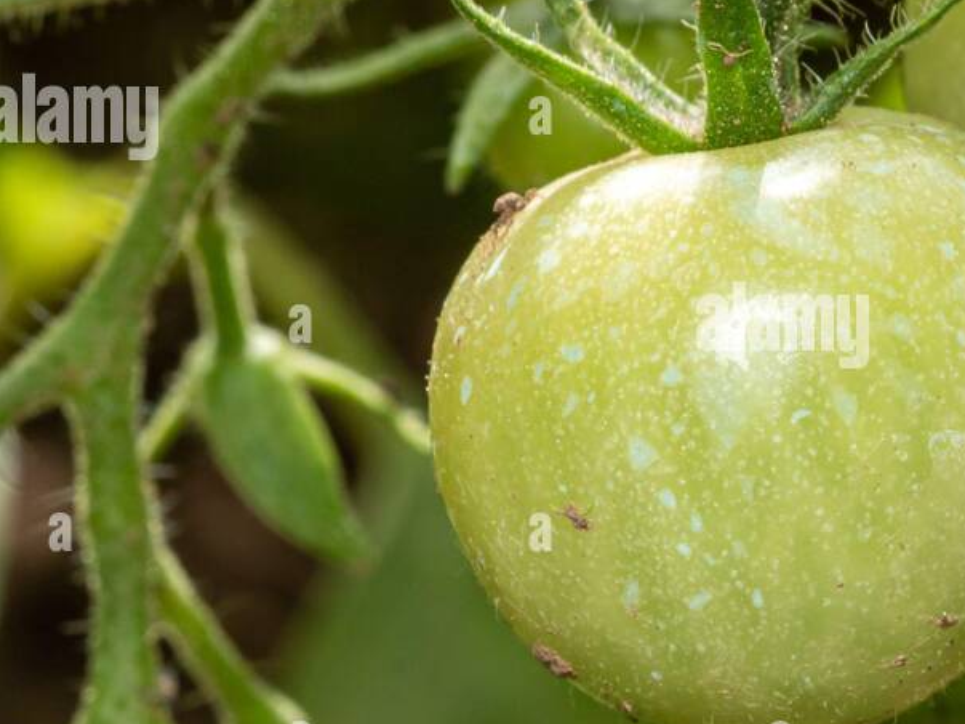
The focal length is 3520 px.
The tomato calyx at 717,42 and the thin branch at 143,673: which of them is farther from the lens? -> the thin branch
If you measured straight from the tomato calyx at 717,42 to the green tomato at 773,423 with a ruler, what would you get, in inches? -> roughly 1.1 inches
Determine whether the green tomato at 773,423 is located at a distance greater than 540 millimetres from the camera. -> no
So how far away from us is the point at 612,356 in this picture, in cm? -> roughly 24.7 centimetres
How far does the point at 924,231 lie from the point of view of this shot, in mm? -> roughly 250 millimetres
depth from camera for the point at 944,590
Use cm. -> roughly 25.2 centimetres
